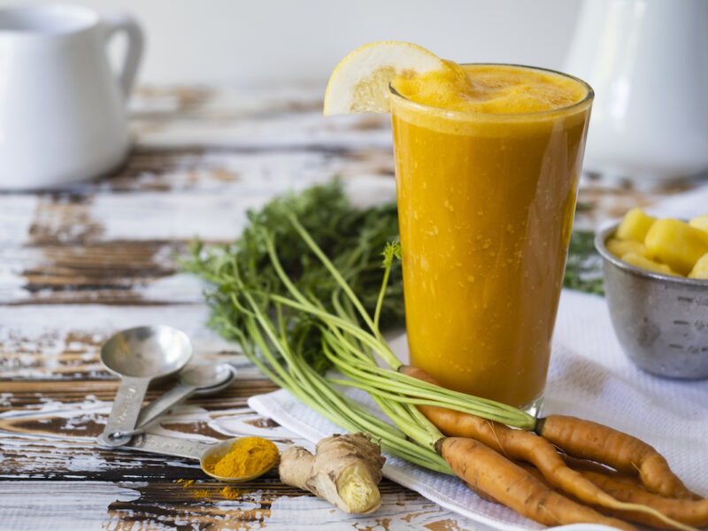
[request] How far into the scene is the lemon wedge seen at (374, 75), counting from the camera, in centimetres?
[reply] Depth: 45.6 cm.
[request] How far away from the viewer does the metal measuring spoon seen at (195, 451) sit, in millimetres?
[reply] The metal measuring spoon seen at (195, 451) sits about 452 mm away.
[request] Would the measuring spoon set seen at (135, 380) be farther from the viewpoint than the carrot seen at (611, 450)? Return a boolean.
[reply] True
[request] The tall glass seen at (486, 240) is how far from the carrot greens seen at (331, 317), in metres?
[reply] The distance is about 0.095 m.
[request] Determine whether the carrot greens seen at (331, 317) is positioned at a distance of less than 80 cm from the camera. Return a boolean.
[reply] True
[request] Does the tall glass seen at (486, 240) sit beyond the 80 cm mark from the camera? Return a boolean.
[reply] False
